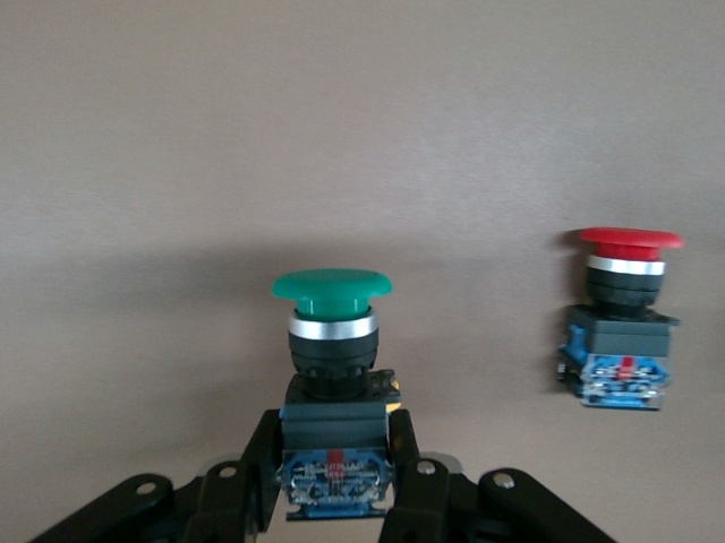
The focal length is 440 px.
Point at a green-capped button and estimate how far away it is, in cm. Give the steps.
Position in the image: (331, 294)
Endpoints: (274, 294), (384, 294)
Apparent size = 384 - 274 = 110 px
Physical size ≈ 3.4 cm
Distance = focal length * physical size / apparent size = 440 * 3.4 / 110 = 13.6 cm
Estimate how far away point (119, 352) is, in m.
0.214
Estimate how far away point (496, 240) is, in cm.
20.5
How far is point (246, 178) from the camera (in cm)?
20.3
